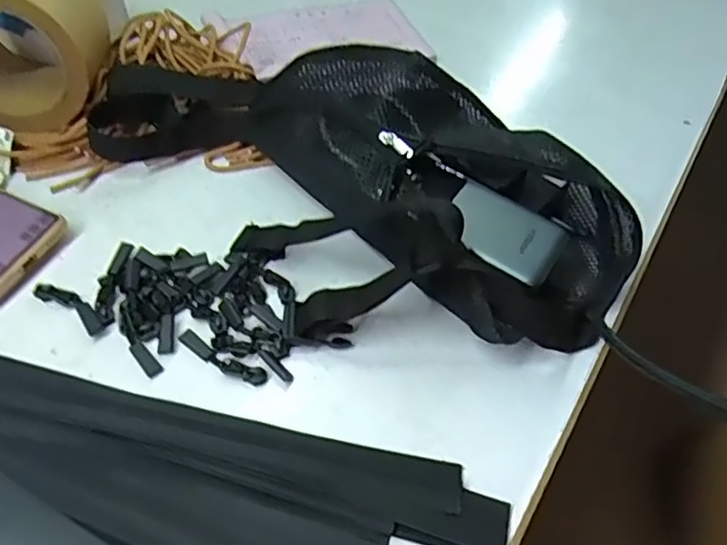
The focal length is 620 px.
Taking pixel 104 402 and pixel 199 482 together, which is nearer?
pixel 199 482

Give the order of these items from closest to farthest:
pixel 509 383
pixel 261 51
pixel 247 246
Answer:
pixel 509 383, pixel 247 246, pixel 261 51

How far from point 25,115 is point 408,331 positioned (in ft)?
1.036

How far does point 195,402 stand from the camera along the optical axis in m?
0.347

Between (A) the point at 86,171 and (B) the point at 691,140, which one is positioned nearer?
(A) the point at 86,171

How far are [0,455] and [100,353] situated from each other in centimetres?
7.5

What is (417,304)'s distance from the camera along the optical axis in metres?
0.399

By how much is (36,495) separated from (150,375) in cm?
8.4

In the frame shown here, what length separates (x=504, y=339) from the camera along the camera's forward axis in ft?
1.190

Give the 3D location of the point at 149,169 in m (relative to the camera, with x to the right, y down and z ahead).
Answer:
(-0.157, -0.075, 0.453)

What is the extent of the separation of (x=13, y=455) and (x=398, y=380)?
20.4 centimetres

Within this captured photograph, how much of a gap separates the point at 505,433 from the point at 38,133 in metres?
0.382

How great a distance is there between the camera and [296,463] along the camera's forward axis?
32.2cm

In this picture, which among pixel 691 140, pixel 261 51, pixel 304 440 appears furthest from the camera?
pixel 691 140

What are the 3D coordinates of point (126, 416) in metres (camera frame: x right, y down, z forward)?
(-0.127, 0.077, 0.332)

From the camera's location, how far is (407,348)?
1.243 feet

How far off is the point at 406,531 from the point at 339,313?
123mm

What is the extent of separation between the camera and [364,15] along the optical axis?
577mm

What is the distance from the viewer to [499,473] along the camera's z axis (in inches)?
13.25

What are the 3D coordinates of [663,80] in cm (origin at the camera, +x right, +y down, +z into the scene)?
(50.7, -32.5, 104.5)

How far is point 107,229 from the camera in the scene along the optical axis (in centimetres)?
41.7

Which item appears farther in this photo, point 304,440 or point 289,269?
point 289,269

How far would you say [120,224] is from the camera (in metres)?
0.421
